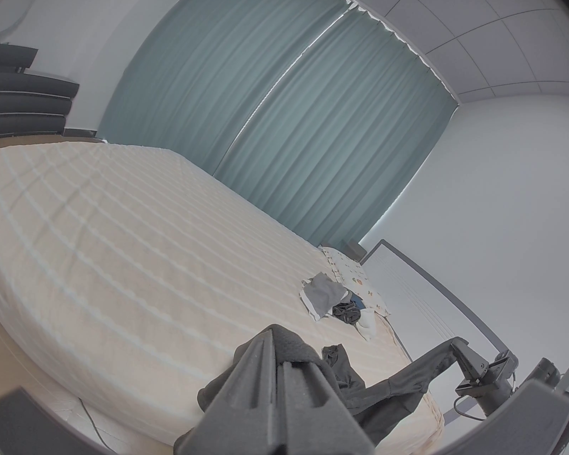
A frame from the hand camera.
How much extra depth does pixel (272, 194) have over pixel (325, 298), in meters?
Around 1.16 m

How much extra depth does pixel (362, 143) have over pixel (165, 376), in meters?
Around 1.51 m

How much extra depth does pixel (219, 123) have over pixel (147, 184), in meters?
Around 0.95 m

